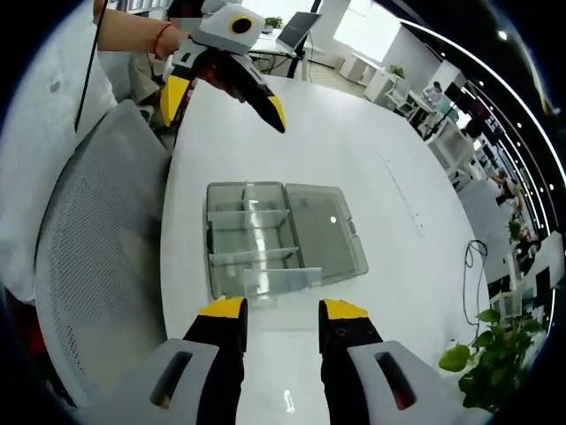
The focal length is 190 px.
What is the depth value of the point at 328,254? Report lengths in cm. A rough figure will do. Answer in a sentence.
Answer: The estimated depth of the point at 328,254 from the camera is 27cm.
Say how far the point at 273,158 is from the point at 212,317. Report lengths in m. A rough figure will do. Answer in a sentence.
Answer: The 3D distance between the point at 273,158 and the point at 212,317 comes to 0.34m.
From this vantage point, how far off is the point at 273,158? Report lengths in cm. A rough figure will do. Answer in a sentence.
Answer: From the lens, the point at 273,158 is about 37cm away.
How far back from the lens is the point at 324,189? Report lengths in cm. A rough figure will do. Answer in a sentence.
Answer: The point at 324,189 lies at roughly 32cm from the camera.
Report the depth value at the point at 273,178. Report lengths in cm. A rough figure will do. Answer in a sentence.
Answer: In camera coordinates, the point at 273,178 has a depth of 35cm.
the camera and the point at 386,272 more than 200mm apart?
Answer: Yes.
